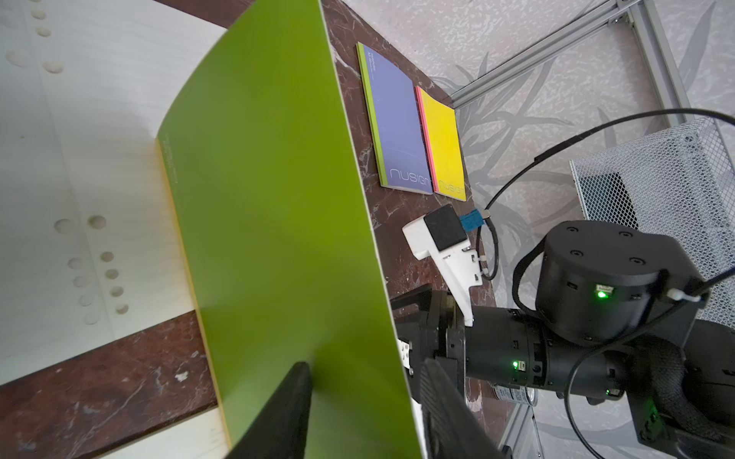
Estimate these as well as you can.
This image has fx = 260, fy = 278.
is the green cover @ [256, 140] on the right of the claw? Nope.
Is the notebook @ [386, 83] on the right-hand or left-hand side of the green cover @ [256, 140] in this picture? right
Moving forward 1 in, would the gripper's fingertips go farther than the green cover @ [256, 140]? Nope.
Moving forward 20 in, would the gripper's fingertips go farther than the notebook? Yep.
